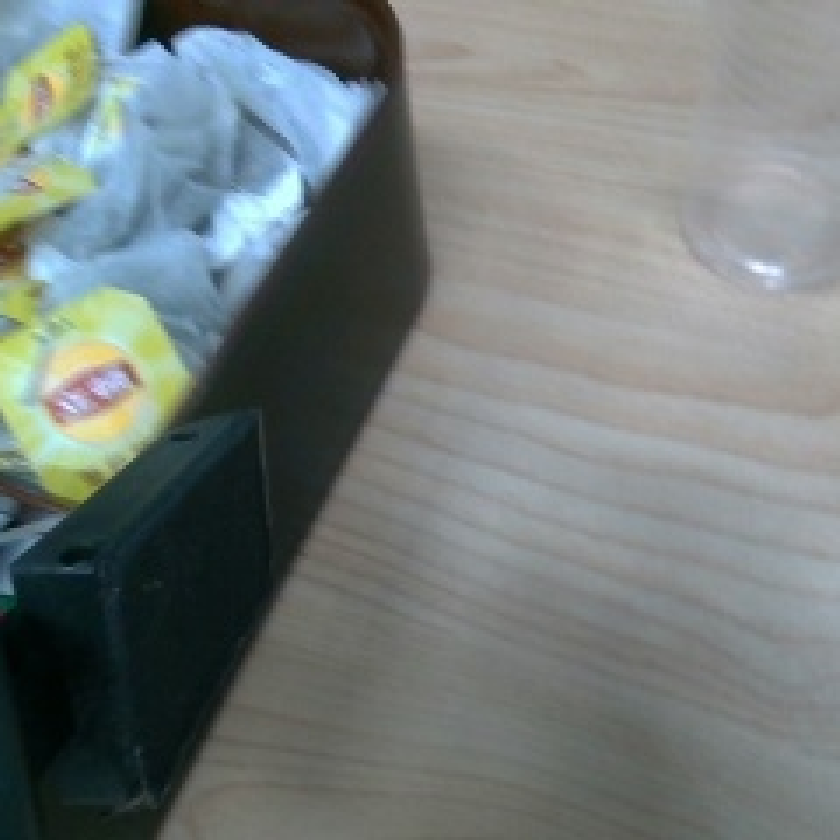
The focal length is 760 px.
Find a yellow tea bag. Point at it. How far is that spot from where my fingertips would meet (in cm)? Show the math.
Where the fingertips would meet: at (549, 463), depth ≈ 11.2 cm
Yellow tea bag: at (85, 372), depth ≈ 11.9 cm
Forward = object depth - fingertip depth = 11.9 - 11.2 = 0.7 cm
Right of the fingertips ≈ -7.2 cm
Down from the fingertips ≈ -1.4 cm
Straight-line distance = √(forward² + right² + down²) = √(0.7² + (-7.2)² + (-1.4)²) = 7.4 cm
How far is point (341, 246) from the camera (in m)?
0.14
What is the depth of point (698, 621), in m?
0.15
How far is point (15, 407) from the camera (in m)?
0.12
